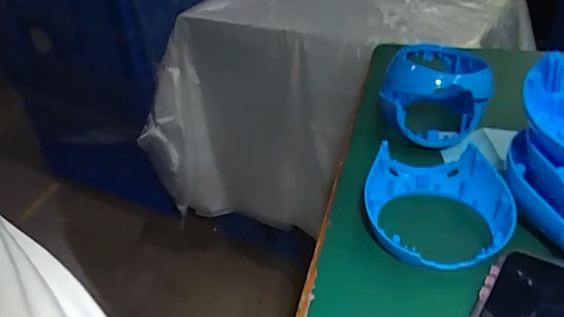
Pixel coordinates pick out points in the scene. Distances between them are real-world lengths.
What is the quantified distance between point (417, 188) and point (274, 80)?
2.511 ft

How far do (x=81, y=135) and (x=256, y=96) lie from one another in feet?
2.88

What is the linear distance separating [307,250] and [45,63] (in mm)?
1165

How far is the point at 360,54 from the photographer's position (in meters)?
0.98

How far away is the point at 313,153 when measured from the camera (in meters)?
1.30

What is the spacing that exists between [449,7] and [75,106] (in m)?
1.32

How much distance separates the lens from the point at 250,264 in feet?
5.24

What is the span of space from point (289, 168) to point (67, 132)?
3.215 feet

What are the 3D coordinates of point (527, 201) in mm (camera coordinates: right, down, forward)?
(221, 39, 425)

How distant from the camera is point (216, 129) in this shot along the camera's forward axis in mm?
1477

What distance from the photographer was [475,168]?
48.6 cm

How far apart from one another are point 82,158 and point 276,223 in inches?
36.47

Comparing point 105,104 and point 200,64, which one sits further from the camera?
point 105,104

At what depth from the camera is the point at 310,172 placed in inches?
52.89

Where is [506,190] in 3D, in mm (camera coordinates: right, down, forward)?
(208, 29, 437)

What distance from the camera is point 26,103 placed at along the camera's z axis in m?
1.87

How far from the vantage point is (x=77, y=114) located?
177.0cm

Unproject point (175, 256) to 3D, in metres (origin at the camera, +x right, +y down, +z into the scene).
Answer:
(-0.393, 0.363, 1.751)

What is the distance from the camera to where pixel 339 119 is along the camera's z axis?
1.16 metres

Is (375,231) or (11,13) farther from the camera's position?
(11,13)

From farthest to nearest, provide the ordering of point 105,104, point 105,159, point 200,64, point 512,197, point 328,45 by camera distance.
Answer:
point 105,159, point 105,104, point 200,64, point 328,45, point 512,197

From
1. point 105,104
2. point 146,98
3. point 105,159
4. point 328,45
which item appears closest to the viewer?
point 328,45

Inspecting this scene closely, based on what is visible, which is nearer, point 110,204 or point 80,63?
point 80,63
